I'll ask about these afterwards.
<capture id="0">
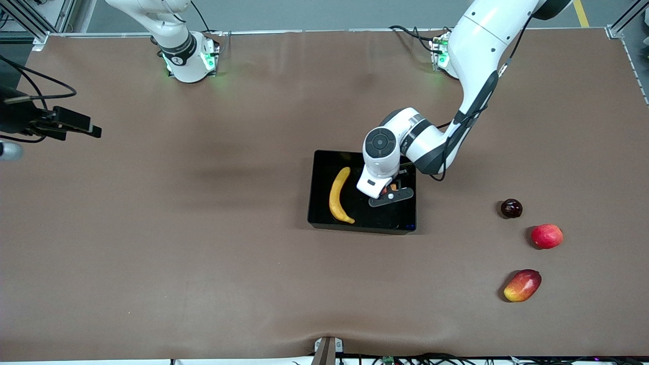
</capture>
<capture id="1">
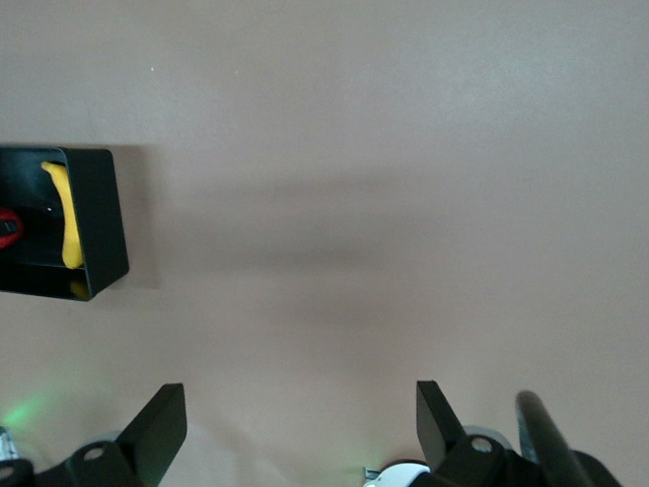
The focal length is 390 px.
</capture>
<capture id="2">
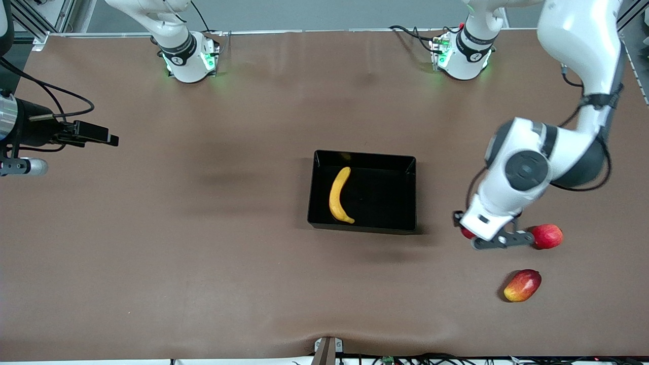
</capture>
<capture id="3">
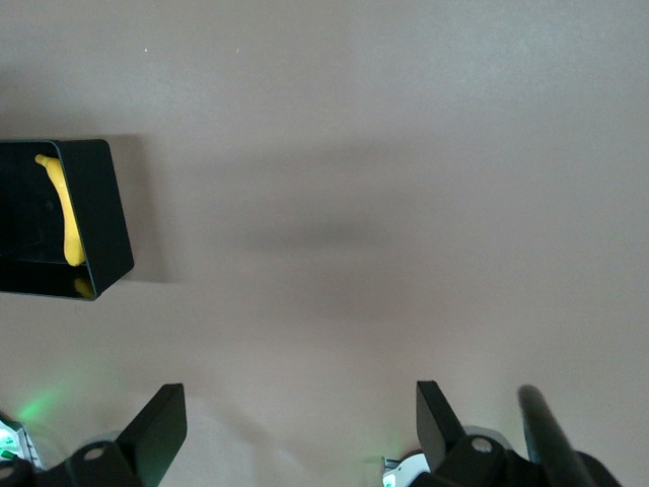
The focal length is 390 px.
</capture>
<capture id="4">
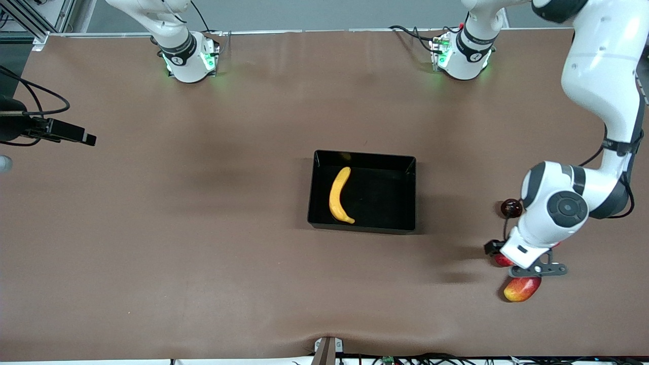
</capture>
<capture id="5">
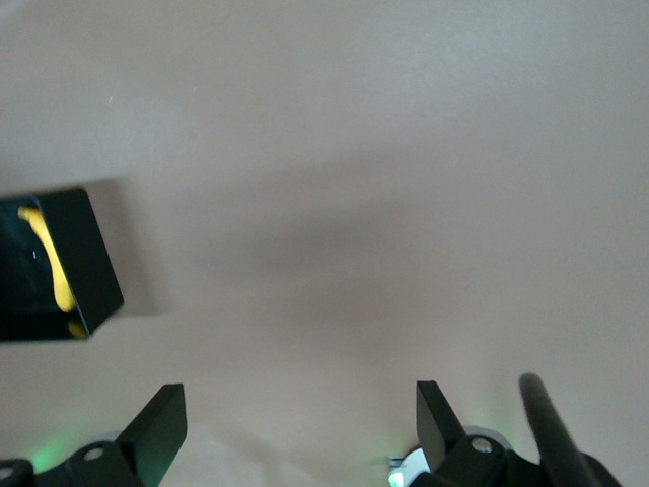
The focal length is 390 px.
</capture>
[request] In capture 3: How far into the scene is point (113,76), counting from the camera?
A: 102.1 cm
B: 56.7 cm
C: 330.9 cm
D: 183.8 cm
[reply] B
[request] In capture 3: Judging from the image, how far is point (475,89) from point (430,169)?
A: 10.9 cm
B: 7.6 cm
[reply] A
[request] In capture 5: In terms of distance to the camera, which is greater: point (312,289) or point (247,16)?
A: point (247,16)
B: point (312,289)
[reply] B
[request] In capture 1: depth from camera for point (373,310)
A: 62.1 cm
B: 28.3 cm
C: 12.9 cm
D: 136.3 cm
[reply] A
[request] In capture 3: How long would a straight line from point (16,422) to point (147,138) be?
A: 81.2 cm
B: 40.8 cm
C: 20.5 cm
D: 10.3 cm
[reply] A
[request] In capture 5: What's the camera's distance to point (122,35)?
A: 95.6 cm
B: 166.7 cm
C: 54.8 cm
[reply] C
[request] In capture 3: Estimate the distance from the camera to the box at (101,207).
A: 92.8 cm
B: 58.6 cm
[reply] B
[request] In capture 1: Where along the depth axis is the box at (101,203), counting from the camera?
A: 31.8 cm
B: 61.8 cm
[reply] B
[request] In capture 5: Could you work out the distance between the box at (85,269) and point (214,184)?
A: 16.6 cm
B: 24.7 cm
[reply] B
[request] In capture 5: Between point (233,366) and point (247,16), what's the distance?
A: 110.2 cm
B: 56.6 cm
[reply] B
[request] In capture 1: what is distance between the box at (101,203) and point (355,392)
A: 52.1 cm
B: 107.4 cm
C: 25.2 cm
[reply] A
